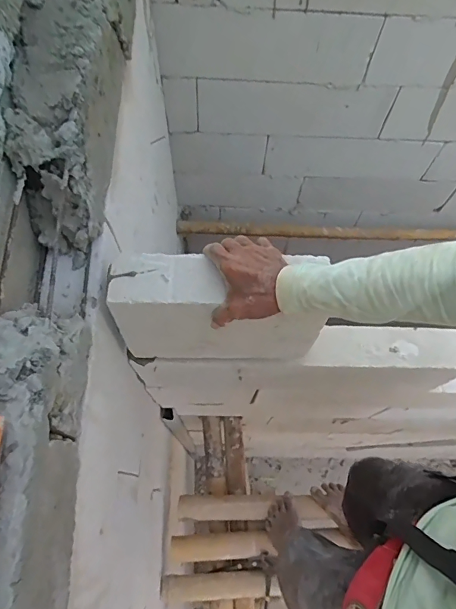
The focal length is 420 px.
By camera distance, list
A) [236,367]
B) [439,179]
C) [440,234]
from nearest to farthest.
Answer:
[236,367] → [439,179] → [440,234]

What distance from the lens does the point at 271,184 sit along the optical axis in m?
1.698

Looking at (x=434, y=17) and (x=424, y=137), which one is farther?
(x=424, y=137)

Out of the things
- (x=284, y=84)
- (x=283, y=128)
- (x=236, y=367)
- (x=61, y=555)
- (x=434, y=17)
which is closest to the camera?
(x=61, y=555)

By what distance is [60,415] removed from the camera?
418mm

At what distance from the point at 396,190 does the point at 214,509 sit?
1374mm

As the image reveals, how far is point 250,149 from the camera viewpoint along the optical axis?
1.538 metres

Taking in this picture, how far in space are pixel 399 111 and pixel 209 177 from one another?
2.334 feet

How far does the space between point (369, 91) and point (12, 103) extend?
110.6cm

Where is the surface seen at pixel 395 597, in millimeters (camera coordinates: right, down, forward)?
(160, 280, 404)

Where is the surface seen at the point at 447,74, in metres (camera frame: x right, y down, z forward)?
(0.637, -0.664, 1.226)

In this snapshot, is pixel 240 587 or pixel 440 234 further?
pixel 440 234

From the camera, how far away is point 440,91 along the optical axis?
4.182 feet

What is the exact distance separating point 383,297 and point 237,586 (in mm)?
1088

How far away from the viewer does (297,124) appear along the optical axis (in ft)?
4.644

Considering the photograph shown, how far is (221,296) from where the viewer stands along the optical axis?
517mm

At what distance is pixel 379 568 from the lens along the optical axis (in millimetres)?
467

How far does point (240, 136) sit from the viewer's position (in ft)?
4.848

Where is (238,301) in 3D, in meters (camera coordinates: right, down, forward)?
(0.012, -0.004, 0.494)

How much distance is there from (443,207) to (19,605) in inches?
76.59

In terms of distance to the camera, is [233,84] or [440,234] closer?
[233,84]

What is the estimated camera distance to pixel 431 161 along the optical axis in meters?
1.564

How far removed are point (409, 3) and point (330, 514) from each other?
4.427 ft
